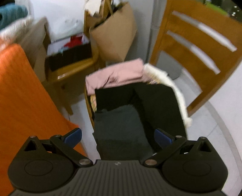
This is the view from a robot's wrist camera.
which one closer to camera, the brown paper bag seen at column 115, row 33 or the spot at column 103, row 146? the spot at column 103, row 146
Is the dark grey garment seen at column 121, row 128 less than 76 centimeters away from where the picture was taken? yes
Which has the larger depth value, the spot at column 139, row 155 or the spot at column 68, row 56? the spot at column 68, row 56
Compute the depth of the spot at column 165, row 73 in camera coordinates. 56.2 centimeters
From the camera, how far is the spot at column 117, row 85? 46.3 centimeters
